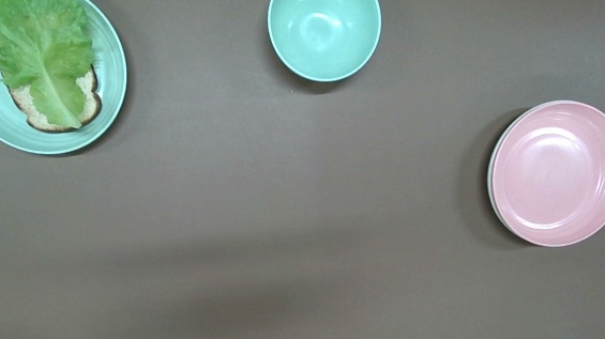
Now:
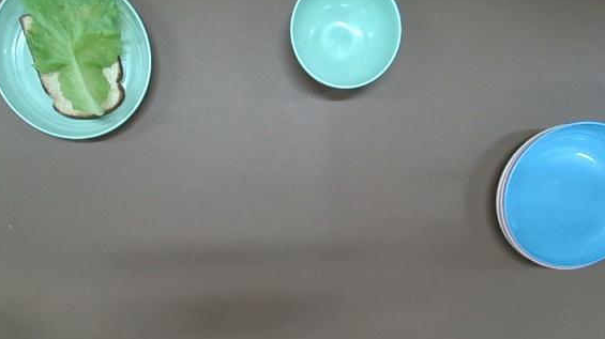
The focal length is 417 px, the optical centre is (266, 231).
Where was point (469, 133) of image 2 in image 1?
[456, 117]
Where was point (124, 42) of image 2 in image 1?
[96, 49]
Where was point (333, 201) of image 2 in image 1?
[325, 197]
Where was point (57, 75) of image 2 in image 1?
[28, 89]
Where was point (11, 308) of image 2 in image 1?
[1, 334]
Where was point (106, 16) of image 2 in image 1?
[75, 24]
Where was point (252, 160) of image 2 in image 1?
[238, 162]
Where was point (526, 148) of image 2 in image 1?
[513, 128]
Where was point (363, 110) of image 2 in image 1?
[348, 102]
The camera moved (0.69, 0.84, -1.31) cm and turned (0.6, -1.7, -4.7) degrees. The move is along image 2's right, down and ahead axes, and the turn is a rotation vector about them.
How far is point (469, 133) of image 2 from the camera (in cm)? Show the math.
Same point in image 1: (456, 117)
Lens distortion: small
Without the rotation = (456, 117) rotated by (-0.6, 1.7, 4.7) degrees = (479, 137)
Parallax in x = 479 − 469 = 10 px
Pixels from centre = 479 − 266 = 213 px
Depth = (focal length × move right − pixels from centre × move ahead) ÷ parallax = (417 × 0.69 − 213 × (-1.31)) ÷ 10 = (287.73 − (-279.03)) ÷ 10 = 566.76 ÷ 10 = 56.7 cm
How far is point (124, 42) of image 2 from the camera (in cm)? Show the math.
Same point in image 1: (96, 49)
Lens distortion: small
Without the rotation = (96, 49) rotated by (-0.6, 1.7, 4.7) degrees = (126, 44)
Parallax in x = 126 − 124 = 2 px, too small to triangulate
Depth ≈ 52.9 cm
